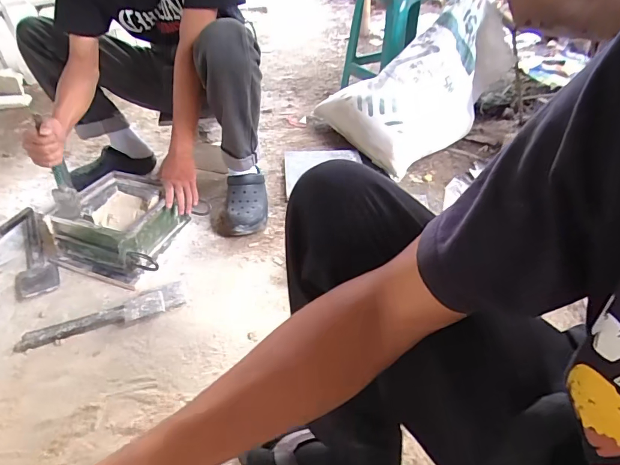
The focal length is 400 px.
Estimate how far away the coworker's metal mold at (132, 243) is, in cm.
97.0
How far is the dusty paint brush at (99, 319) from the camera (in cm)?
82.4
